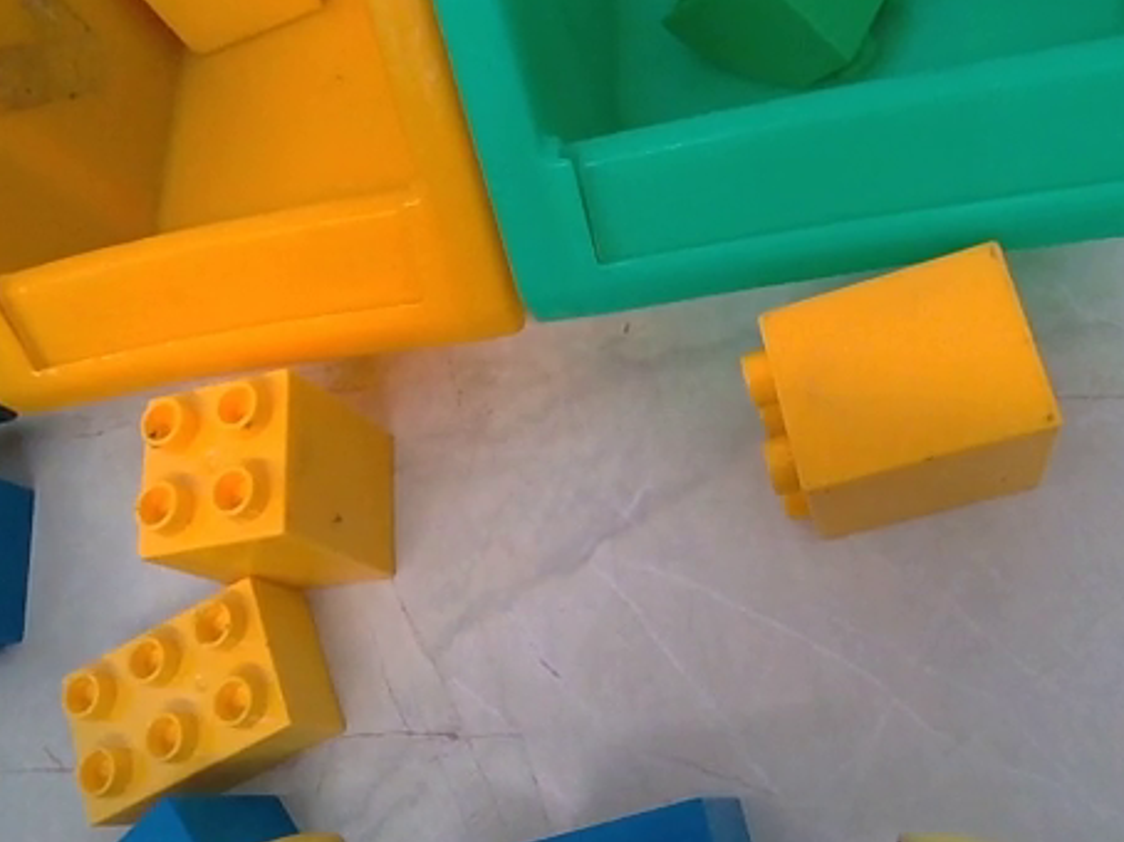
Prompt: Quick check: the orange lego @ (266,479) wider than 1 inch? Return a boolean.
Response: True

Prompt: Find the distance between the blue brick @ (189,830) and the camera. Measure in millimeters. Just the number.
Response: 166

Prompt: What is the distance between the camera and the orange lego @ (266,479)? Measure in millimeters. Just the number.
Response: 171

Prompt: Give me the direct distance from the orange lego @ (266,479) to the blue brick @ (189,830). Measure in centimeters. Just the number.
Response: 6.2

